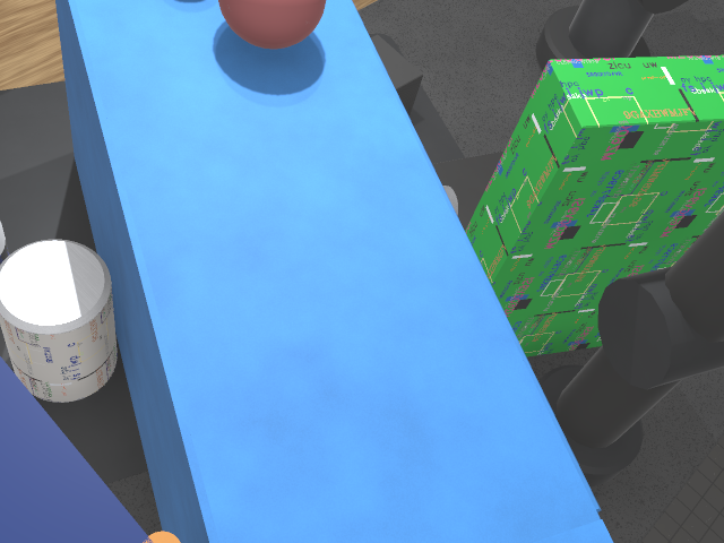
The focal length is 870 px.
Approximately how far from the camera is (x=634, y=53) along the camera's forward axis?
94.5cm

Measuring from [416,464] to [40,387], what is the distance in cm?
33.5

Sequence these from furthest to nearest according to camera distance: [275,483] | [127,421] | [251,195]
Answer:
[127,421]
[251,195]
[275,483]

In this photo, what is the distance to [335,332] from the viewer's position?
430 millimetres

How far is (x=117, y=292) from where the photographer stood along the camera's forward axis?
589 mm

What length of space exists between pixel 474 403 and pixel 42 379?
33.3cm

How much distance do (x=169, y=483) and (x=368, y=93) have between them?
25.7 centimetres

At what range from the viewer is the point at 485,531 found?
1.273 feet

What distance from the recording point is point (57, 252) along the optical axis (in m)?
0.583

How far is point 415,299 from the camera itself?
1.478 ft

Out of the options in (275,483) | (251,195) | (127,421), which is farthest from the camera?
(127,421)

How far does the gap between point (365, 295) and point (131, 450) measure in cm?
27.7

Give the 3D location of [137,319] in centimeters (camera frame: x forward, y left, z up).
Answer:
(48.4, 12.5, -2.7)

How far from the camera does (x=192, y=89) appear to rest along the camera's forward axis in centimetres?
50.2

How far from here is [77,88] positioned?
0.584 m

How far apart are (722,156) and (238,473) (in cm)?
36.0

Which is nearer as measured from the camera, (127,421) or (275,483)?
(275,483)

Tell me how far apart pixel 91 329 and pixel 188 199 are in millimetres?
164

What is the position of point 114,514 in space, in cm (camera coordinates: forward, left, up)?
(31.7, 9.0, -8.8)

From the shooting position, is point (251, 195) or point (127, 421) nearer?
point (251, 195)

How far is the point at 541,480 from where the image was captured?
0.407 metres

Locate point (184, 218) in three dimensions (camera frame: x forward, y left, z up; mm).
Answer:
(451, 92, 27)
